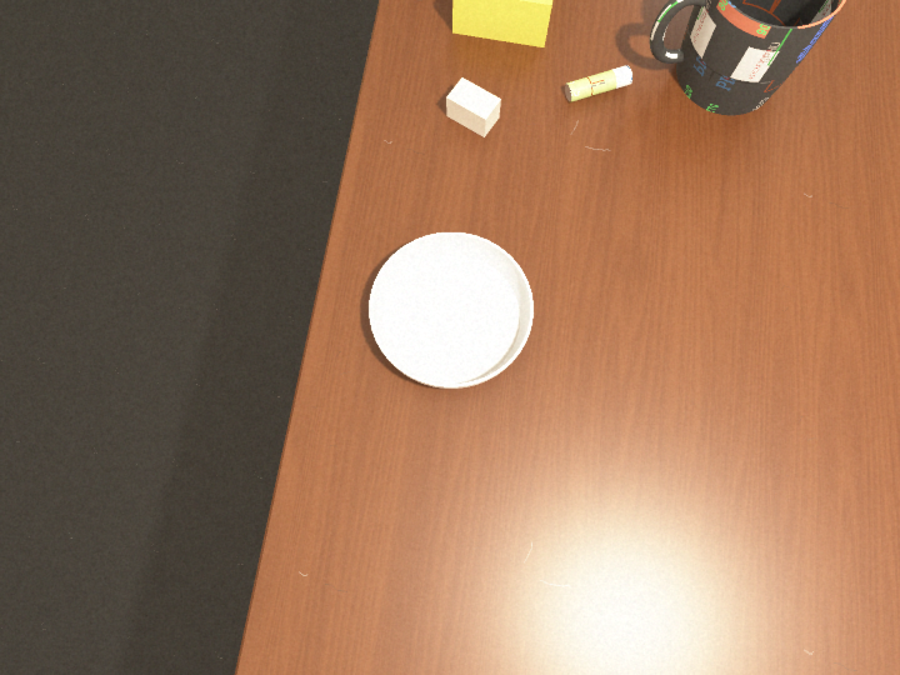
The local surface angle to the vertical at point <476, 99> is 90 deg.
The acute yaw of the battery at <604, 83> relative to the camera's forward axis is 71 deg.
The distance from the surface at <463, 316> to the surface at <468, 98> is 6.4 in.
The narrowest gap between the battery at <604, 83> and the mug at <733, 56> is 0.8 in.
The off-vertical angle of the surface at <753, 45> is 1 deg.
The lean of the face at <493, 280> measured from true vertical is 90 deg.
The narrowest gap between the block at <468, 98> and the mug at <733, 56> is 4.5 in.
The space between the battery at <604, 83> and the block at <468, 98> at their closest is 2.2 in.
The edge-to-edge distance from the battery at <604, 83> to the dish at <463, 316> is 5.5 in.
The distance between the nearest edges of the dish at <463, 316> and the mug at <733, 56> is 7.4 in.
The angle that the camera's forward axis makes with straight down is 18 deg.
